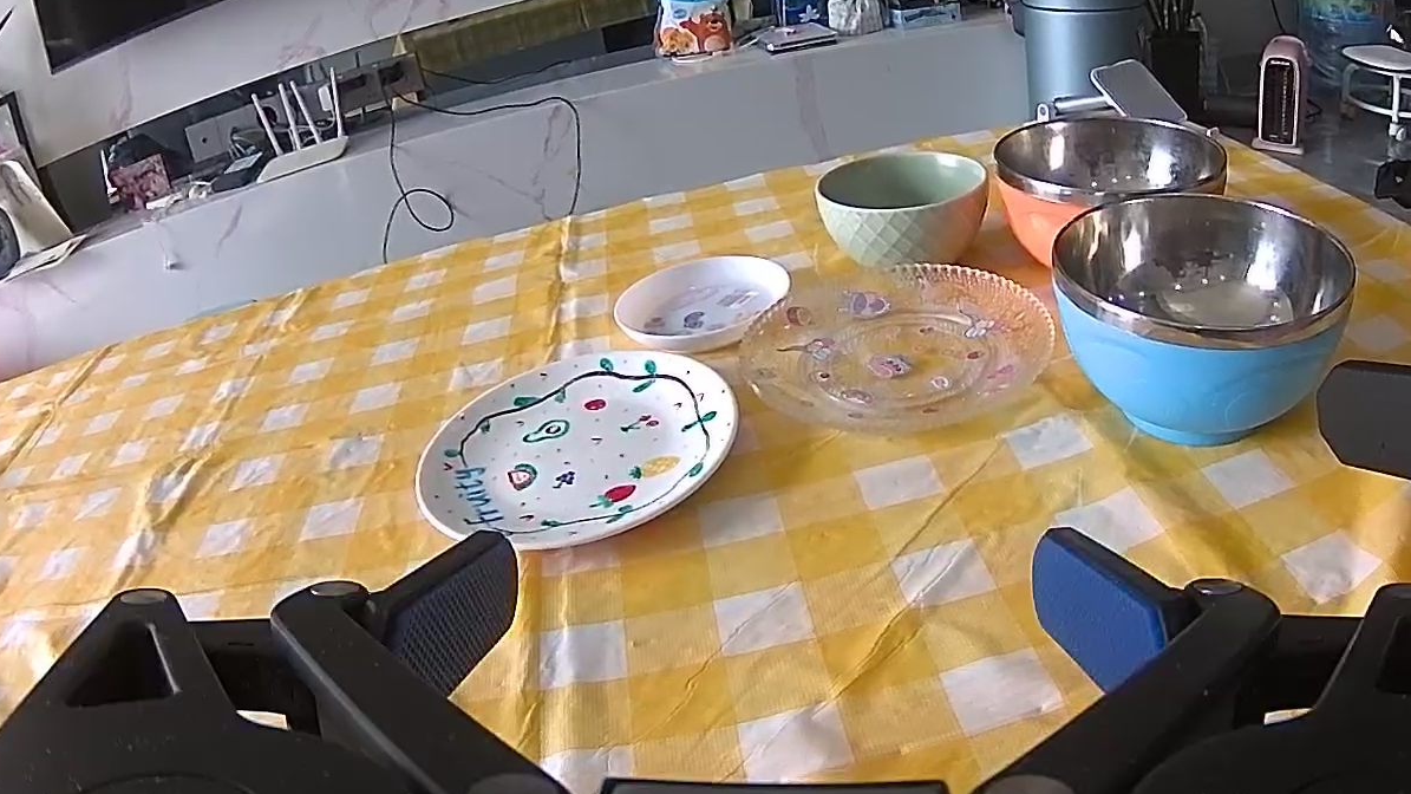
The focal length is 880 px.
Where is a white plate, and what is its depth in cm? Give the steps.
Position in the image: (575, 450)
Opposite edges: (419, 503), (733, 398)
Size in the image = √((733 − 419)² + (503 − 398)²) = 331 px
True size ≈ 13.9 cm
Depth = focal length × true size ÷ size in the image = 880 × 13.9 ÷ 331 = 37.0 cm
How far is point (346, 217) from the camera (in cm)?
151.2
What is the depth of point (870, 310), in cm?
44.0
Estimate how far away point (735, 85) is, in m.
1.587
